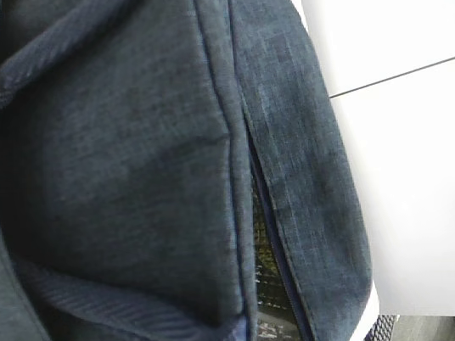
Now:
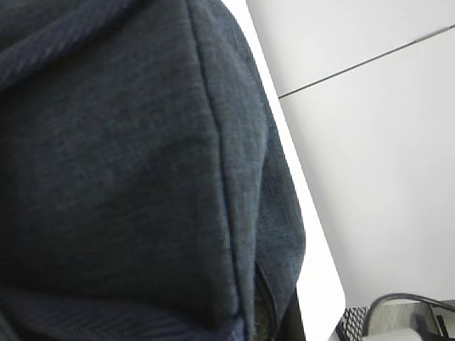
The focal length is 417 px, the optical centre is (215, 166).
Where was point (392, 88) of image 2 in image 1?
[446, 97]
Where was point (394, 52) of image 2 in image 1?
[451, 60]
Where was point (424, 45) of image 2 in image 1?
out of view
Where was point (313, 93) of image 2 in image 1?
[362, 97]
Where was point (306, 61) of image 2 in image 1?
[358, 63]
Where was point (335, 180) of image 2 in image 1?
[377, 186]
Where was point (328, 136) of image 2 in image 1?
[373, 141]
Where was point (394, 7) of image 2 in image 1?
out of view
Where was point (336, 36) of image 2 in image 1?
[391, 40]
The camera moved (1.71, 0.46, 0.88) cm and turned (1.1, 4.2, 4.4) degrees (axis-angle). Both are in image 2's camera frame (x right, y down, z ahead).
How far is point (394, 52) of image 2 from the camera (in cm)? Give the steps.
Same point in image 1: (451, 60)
Lens distortion: small
Corrected for the turn = (451, 60) rotated by (-1.1, -4.2, -4.4) degrees = (403, 56)
Shift in x = 403 - 394 = 9 px, too small to triangulate
Estimated depth ~ 64.0 cm
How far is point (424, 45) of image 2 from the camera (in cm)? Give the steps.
Same point in image 1: out of view, so can't triangulate
Estimated depth ~ 61.9 cm
